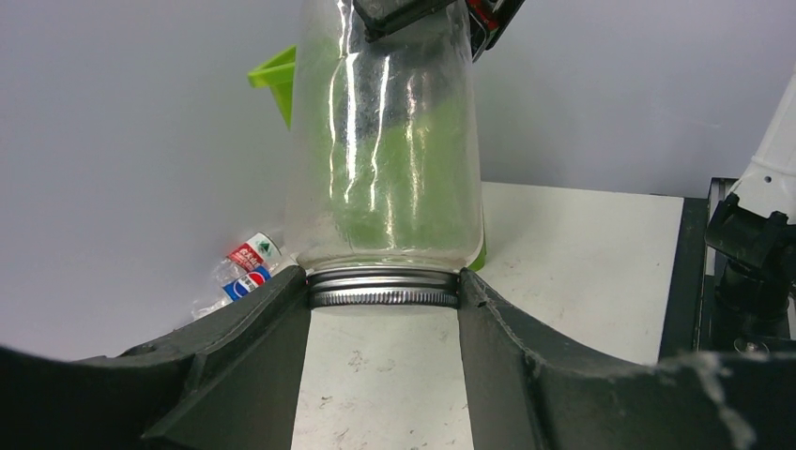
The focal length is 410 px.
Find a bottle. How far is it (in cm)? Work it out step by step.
Pixel: (252, 262)
Opposite edges: (193, 306), (276, 246)
Apparent span = √((276 − 193)² + (306 − 246)²) = 102 px
True span ≈ 18.4 cm
Distance from the camera = focal length × true span / apparent span = 410 × 18.4 / 102 = 74.0 cm
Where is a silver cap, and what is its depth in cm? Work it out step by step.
Pixel: (355, 285)
Opposite edges: (309, 286), (457, 287)
Apparent span = √((457 − 309)² + (287 − 286)²) = 148 px
True span ≈ 4.8 cm
Distance from the camera = focal length × true span / apparent span = 410 × 4.8 / 148 = 13.3 cm
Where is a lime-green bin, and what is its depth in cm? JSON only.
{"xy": [272, 74], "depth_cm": 49.2}
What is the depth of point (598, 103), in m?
0.763
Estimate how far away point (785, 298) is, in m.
0.456
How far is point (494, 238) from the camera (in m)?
0.735
